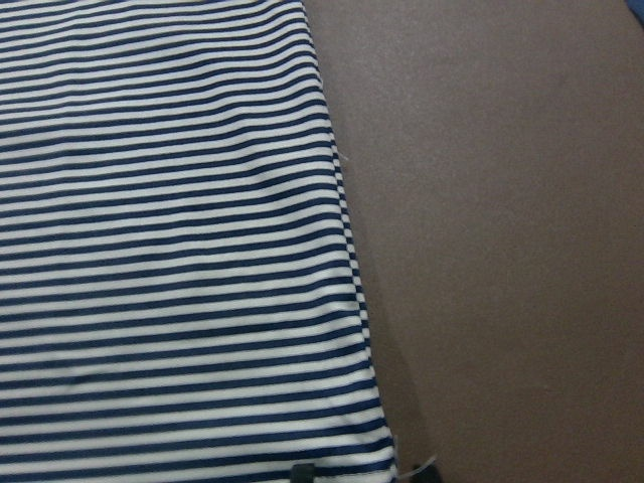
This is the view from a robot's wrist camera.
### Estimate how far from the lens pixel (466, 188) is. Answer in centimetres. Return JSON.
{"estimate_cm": 18.5}

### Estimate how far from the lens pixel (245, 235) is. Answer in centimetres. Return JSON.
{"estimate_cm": 18.2}

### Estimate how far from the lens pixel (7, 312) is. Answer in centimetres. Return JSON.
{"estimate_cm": 17.8}

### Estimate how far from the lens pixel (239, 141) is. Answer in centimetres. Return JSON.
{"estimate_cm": 19.4}

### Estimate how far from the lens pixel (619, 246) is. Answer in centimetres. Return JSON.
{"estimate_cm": 17.4}

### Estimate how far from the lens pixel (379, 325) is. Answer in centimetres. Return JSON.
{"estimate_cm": 17.0}

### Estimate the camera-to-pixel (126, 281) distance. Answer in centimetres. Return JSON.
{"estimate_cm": 17.9}

